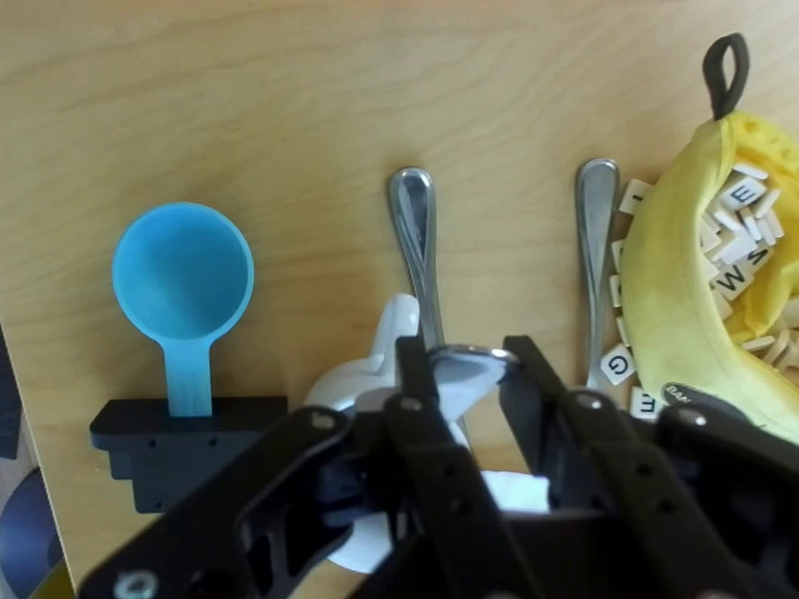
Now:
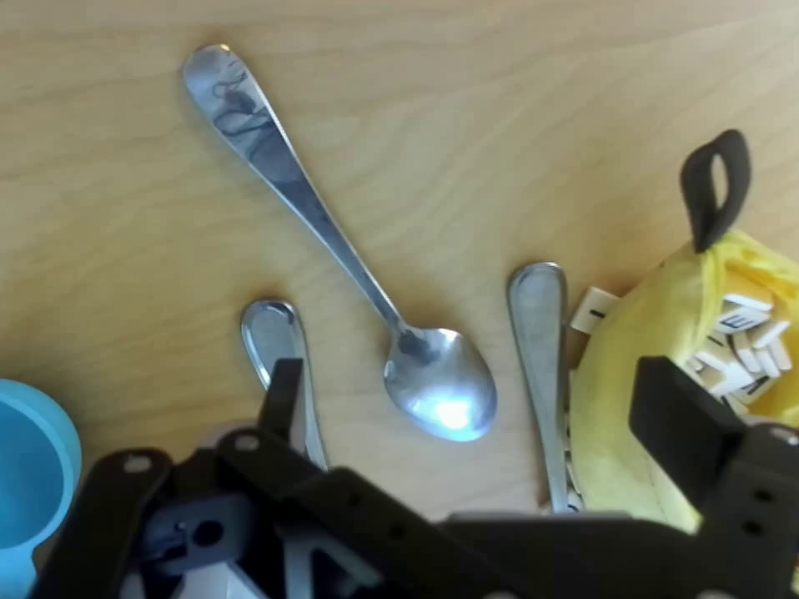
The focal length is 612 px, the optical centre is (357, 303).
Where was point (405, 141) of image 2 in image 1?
[507, 58]
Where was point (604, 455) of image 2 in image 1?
[651, 292]
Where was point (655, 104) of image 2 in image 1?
[680, 44]
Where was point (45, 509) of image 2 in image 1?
[220, 317]
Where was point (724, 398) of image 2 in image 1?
[735, 266]
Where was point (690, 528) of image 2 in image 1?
[718, 323]
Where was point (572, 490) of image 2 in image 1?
[619, 344]
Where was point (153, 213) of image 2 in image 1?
[325, 99]
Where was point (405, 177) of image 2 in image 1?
[506, 84]
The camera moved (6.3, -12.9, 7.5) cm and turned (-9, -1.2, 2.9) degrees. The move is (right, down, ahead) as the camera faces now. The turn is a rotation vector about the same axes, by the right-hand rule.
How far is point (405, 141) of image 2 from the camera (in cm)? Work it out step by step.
Same point in image 1: (507, 58)
Lens distortion: small
Corrected for the turn = (507, 58) rotated by (9, 1.2, -2.9) degrees = (517, -72)
Parallax in y = -72 − 141 = -213 px
Pixels from centre = -72 − 303 = -375 px
Depth = (focal length × move down − pixels from centre × move ahead) / parallax = (612 × (-12.9) − (-375) × 7.5) / (-213) = (-7894.8 − (-2812.5)) / (-213) = -5082.3 / (-213) = 23.9 cm
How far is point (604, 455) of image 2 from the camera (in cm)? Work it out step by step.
Same point in image 1: (651, 292)
Lens distortion: small
Corrected for the turn = (651, 292) rotated by (9, 1.2, -2.9) degrees = (669, 178)
Parallax in y = 178 − 455 = -277 px
Pixels from centre = 178 − 303 = -125 px
Depth = (focal length × move down − pixels from centre × move ahead) / parallax = (612 × (-12.9) − (-125) × 7.5) / (-277) = (-7894.8 − (-937.5)) / (-277) = -6957.3 / (-277) = 25.1 cm
